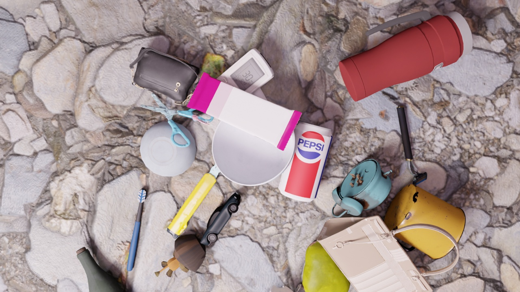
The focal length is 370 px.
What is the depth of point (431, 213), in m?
0.609
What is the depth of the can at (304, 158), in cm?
66.3
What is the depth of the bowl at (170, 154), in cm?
69.0
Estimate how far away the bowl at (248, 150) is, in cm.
65.4
